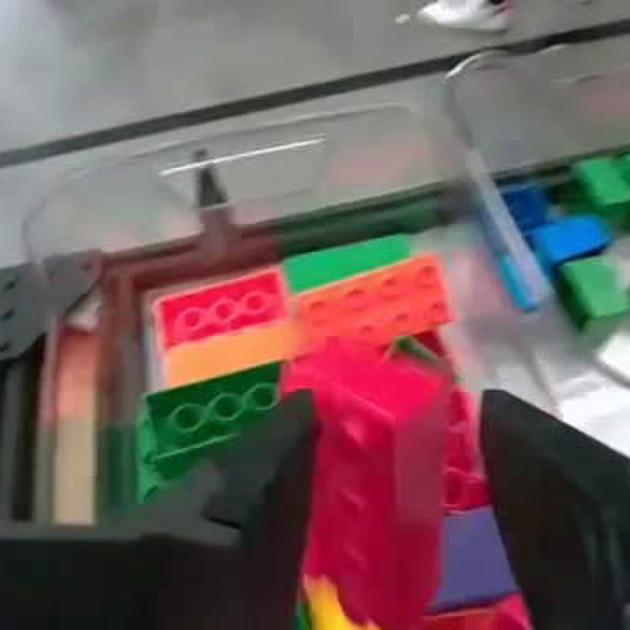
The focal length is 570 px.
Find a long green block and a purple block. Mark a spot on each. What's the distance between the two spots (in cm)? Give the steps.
Long green block: pixel (319, 268), depth: about 27.0 cm
Purple block: pixel (475, 580), depth: about 16.0 cm
Difference across the image: about 10.9 cm
Depth difference = 27.0 - 16.0 = 11.0 cm
Distance = sqrt(difference across the image^2 + depth difference^2) = sqrt(10.9^2 + 11.0^2) = 15.5 cm
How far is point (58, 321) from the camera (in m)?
0.294
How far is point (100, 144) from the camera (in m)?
1.709
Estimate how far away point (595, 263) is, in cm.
26.9
